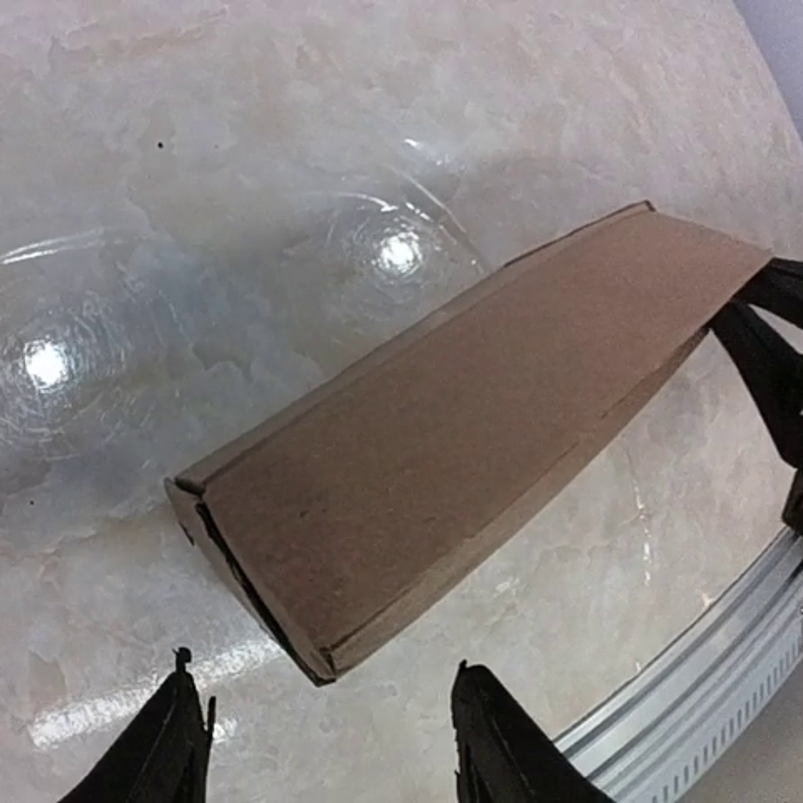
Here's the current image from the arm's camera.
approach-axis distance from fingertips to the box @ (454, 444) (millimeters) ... 37
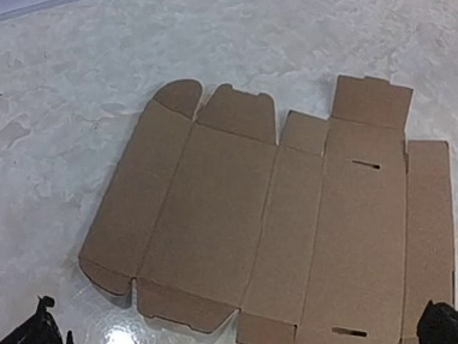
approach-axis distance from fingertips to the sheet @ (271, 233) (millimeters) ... 231
